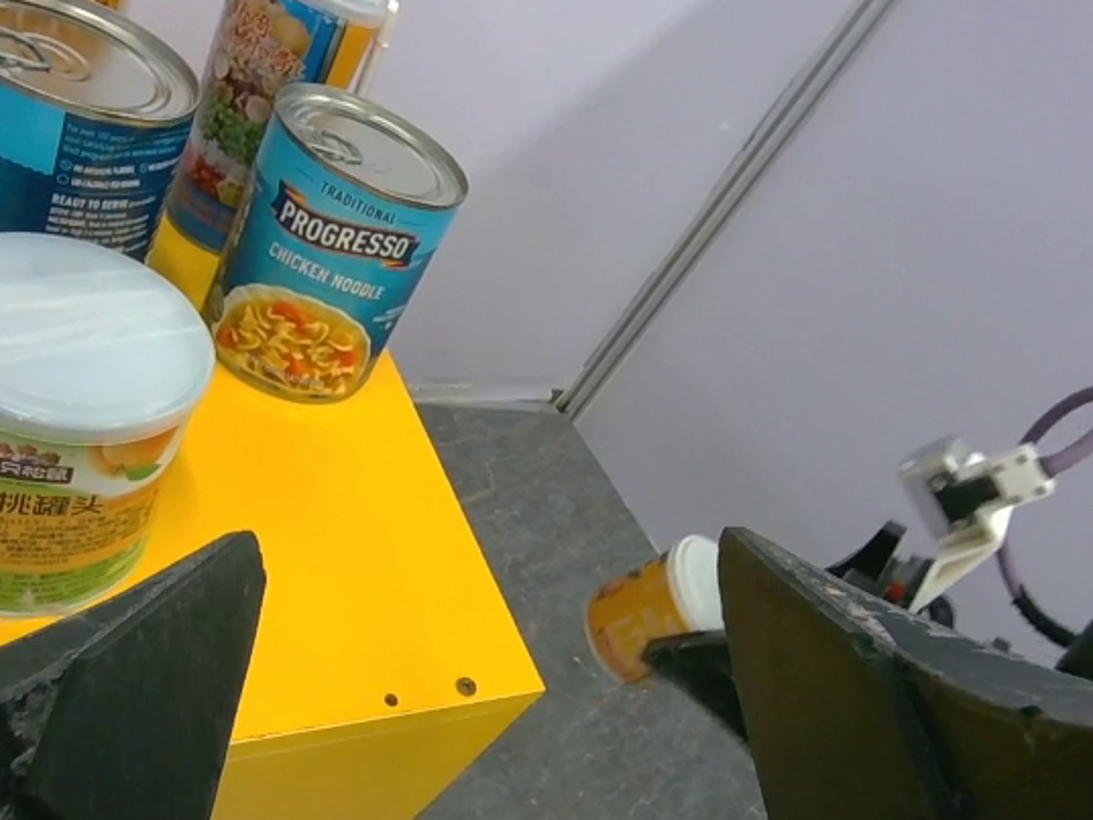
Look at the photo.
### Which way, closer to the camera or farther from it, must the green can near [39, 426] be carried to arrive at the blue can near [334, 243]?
farther

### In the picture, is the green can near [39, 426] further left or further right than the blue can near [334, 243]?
left

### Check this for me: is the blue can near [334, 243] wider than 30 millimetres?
yes

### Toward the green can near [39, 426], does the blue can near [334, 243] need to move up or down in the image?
down

